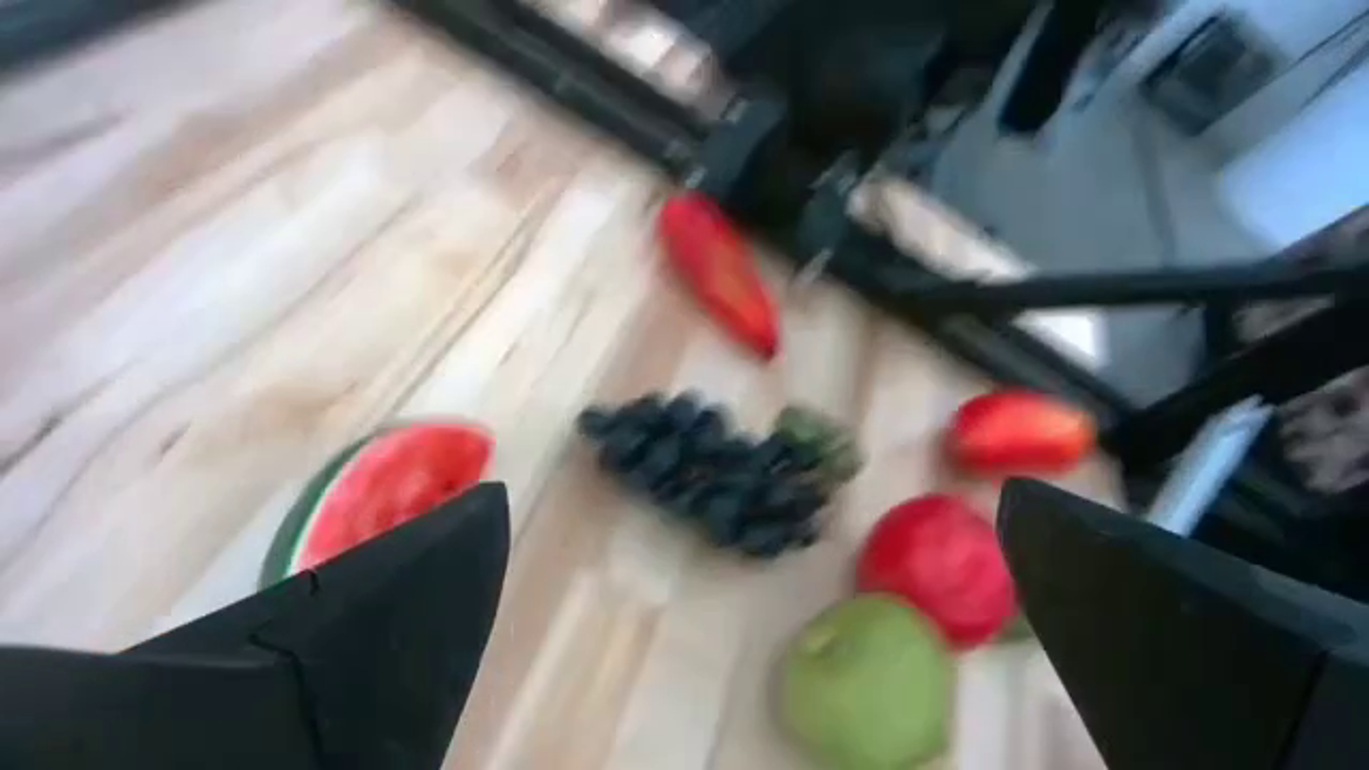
Using screen coordinates where y increases downward, is the dy needed to move a cursor from the red fruit at (706, 244) to the green pear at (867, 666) negative or positive?
Positive.
Which of the red fruit at (706, 244) or the green pear could a straight wire from the camera reach only using the longer length?
The red fruit.
Would the green pear lead if the red fruit at (706, 244) and the green pear got reeled in toward the camera together?
Yes.
Cropping in from just one edge, from which edge, top or bottom, would the red fruit at (706, 244) survive longer than the green pear?
Bottom.
